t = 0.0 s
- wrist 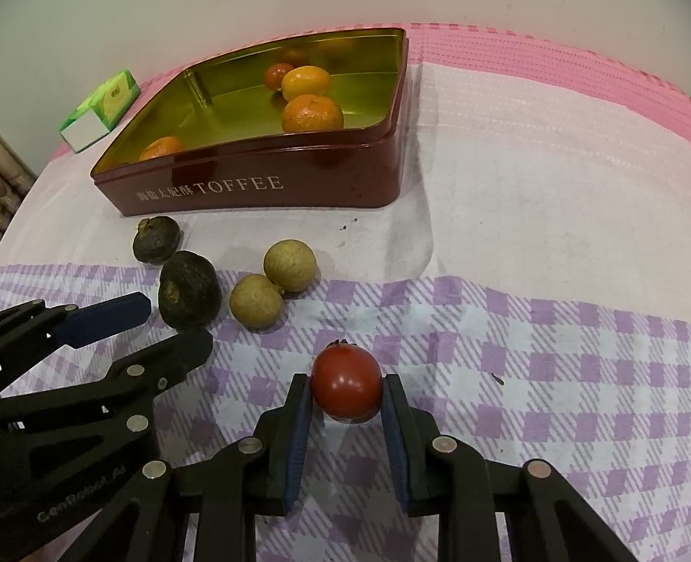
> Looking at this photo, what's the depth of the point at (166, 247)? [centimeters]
The point at (166, 247) is at a depth of 17.4 cm.
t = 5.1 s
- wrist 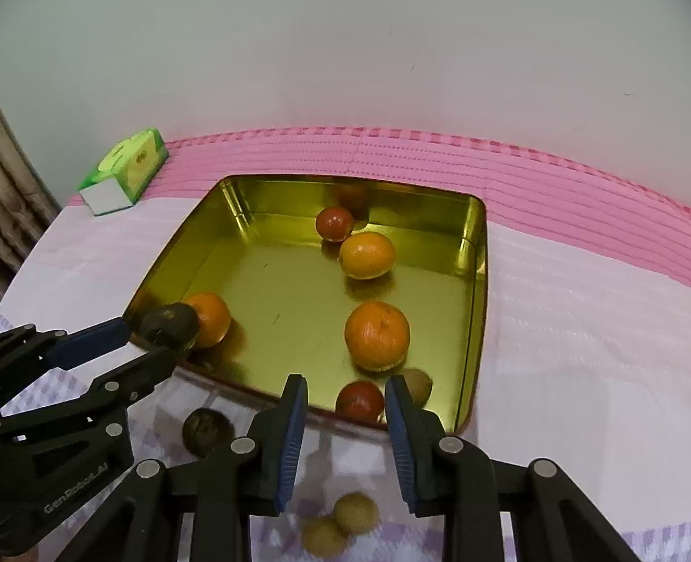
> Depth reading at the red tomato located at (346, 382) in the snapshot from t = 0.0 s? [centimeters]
In camera coordinates, the red tomato located at (346, 382) in the snapshot from t = 0.0 s has a depth of 10.8 cm.
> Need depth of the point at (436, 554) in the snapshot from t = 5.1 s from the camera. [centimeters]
The point at (436, 554) in the snapshot from t = 5.1 s appears at a camera distance of 12.2 cm.
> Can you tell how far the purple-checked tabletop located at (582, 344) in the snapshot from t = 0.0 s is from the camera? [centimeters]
The camera sees the purple-checked tabletop located at (582, 344) in the snapshot from t = 0.0 s at a depth of 11.5 cm.
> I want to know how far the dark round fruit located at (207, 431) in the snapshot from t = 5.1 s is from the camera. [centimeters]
The camera is separated from the dark round fruit located at (207, 431) in the snapshot from t = 5.1 s by 16.8 cm.
